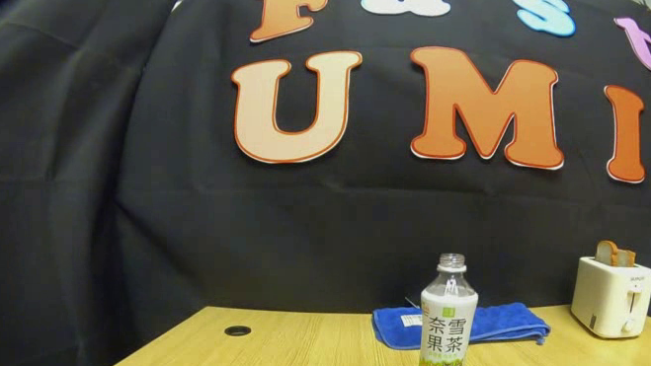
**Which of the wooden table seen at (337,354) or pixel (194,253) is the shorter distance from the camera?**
wooden table seen at (337,354)

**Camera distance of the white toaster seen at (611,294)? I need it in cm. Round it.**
41

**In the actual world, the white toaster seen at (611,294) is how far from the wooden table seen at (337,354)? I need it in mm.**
595

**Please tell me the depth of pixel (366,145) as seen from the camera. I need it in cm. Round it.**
74

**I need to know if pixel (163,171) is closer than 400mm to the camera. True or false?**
false

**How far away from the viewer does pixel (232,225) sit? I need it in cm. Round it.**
78

